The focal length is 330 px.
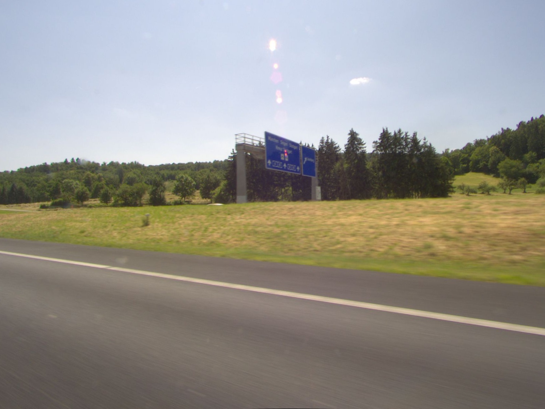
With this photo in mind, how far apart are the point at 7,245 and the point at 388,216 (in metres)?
17.7

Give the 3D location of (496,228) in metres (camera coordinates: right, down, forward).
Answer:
(8.13, 0.85, 11.70)

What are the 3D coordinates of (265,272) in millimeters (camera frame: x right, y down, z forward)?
(-161, 1622, 8259)

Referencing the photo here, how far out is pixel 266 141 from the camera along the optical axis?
124 feet

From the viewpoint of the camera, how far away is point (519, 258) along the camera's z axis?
381 inches

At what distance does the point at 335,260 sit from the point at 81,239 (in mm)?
15272

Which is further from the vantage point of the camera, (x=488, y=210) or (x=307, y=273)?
(x=488, y=210)

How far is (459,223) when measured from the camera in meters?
12.8

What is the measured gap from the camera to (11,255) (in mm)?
12135

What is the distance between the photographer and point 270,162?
3821cm

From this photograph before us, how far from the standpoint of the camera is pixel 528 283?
687cm

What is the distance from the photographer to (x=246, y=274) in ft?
26.7

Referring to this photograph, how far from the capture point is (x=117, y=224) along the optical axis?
2430cm

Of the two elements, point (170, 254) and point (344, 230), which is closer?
point (170, 254)

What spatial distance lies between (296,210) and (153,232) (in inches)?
341

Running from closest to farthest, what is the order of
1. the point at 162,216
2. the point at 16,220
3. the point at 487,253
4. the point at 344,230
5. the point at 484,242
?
the point at 487,253, the point at 484,242, the point at 344,230, the point at 162,216, the point at 16,220

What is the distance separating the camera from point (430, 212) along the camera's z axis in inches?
621

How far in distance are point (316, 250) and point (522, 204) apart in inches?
410

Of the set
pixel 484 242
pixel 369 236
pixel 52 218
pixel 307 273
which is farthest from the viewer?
pixel 52 218

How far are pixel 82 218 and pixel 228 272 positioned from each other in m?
25.2

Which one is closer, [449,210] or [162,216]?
[449,210]

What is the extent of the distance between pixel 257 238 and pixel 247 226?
94.0 inches

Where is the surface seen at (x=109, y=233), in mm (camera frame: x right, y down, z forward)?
(-10427, 1817, 21967)
